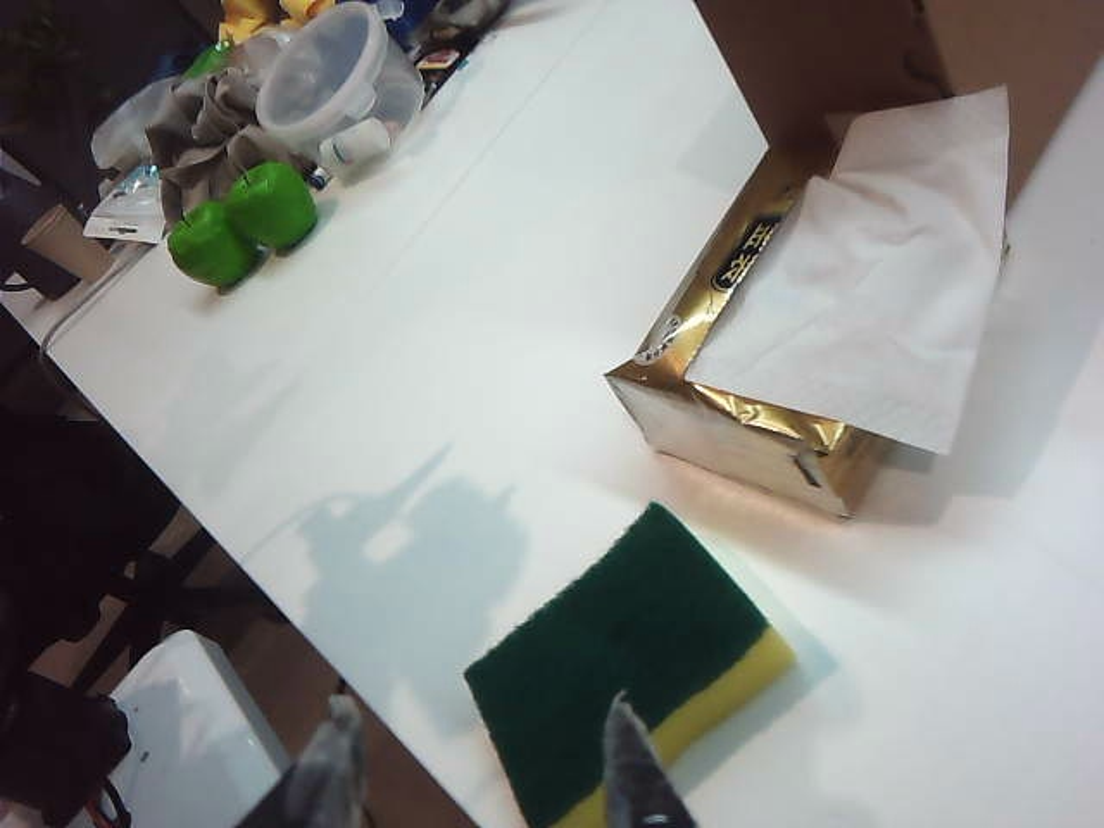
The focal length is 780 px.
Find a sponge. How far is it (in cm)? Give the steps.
Pixel: (621, 682)
Opposite edges: (504, 769), (730, 577)
Size in the image = √((730 − 504)² + (769 − 577)²) = 297 px
Actual size ≈ 10.0 cm
Distance = focal length × actual size ÷ size in the image = 780 × 10.0 ÷ 297 = 26.3 cm
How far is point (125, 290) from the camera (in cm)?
103.4
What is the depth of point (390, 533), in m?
0.43
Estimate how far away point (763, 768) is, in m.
0.25
